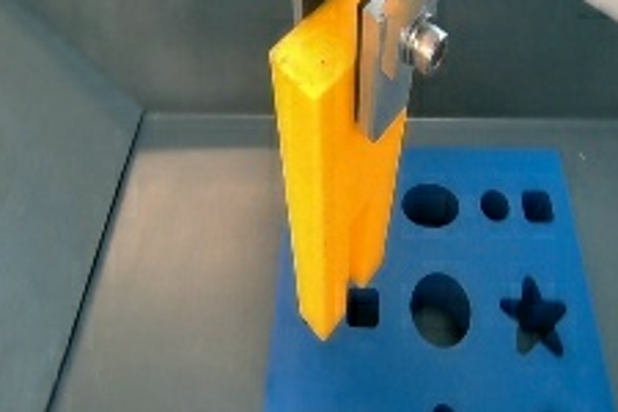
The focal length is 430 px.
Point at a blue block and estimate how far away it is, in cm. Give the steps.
Pixel: (468, 383)
Edge pixels: (273, 336), (597, 336)
Apparent size = 597 - 273 = 324 px
Physical size: about 22.5 cm
Depth = focal length * physical size / apparent size = 430 * 22.5 / 324 = 29.9 cm
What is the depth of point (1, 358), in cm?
33.2
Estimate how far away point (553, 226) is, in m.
0.329
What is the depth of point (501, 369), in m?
0.287
